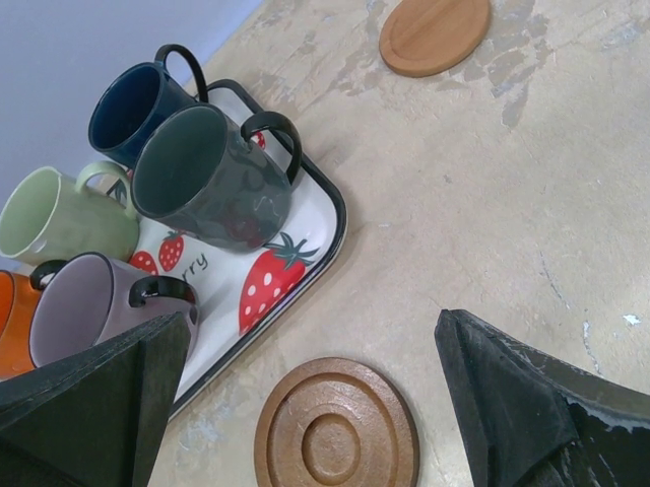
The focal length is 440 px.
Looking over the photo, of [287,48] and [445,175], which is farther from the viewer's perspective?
[287,48]

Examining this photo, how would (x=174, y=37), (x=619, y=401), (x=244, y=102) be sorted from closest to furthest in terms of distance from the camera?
(x=619, y=401)
(x=244, y=102)
(x=174, y=37)

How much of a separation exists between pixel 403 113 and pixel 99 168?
0.853 feet

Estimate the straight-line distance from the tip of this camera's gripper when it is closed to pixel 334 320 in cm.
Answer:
15.8

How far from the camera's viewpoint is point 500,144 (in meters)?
0.288

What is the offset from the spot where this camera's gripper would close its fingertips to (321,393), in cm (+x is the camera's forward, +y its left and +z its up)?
(13.0, -0.2, -6.9)

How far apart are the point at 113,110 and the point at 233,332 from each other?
0.228 m

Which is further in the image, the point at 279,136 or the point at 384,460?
the point at 279,136

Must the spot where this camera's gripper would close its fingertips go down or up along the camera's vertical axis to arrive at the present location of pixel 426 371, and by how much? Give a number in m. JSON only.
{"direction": "down", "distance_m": 0.051}

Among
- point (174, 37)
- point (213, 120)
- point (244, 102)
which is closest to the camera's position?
point (213, 120)

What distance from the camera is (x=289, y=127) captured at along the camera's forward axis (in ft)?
0.973

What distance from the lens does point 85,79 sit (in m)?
0.485

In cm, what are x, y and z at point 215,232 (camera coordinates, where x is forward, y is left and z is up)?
(31.5, 7.8, 0.8)

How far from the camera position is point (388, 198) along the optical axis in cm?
31.6

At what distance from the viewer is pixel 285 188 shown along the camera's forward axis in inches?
13.49

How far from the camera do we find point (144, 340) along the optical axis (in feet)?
0.384

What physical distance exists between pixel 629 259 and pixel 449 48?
0.199 metres

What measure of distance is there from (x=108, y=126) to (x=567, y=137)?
365mm

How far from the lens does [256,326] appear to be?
312 mm

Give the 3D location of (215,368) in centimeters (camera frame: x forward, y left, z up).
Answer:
(31.7, 7.9, -9.1)

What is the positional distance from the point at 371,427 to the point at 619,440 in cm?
21.6

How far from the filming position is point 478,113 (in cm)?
30.4

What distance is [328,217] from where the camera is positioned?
32.9 centimetres

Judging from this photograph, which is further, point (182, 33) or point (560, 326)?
point (182, 33)

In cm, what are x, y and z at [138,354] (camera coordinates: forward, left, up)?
(11.3, 4.8, -2.9)

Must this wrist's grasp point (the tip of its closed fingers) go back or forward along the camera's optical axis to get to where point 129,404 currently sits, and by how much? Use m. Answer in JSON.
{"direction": "back", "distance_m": 0.040}

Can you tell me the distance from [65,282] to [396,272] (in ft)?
0.800
